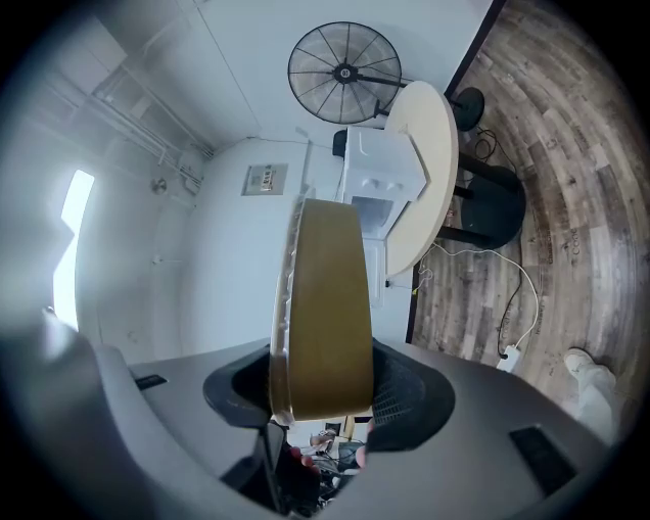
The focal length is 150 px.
Measured point to point, the container @ 325,304 and the surface at 206,283 are two hundred fifteen centimetres apart.
The distance from the camera to the container @ 325,304 comes out to eight centimetres.
Between the surface at 264,327 and the surface at 347,302, the nearer to the camera turns out to be the surface at 347,302.
Seen from the camera, the surface at 281,132 lies at a depth of one hundred sixty-four centimetres.
The distance from the camera to the surface at 321,185 comes out to one hundred seventy-two centimetres.
The surface at 427,189 lies at a distance from the surface at 347,302 of about fifty centimetres.
The additional distance from the camera to the surface at 186,222, beyond the surface at 427,189, is one hundred twenty-nine centimetres.
A string stretched from the surface at 281,132 to the surface at 264,327 would measure two hundred forty-three centimetres.
